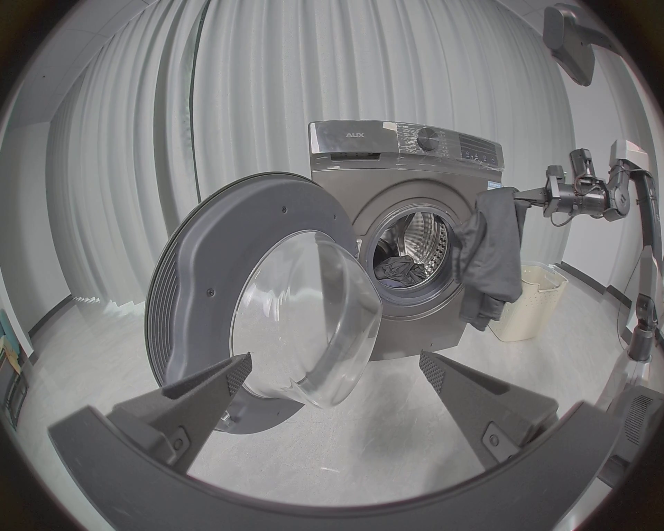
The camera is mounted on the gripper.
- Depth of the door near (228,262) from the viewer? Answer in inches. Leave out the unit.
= 6.5
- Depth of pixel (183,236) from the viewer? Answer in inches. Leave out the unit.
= 5.3
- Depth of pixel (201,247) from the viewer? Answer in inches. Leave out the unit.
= 5.4
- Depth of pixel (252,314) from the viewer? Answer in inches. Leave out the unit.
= 7.4
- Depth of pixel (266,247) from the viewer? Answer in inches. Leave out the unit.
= 8.1
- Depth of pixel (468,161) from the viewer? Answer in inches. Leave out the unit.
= 15.0
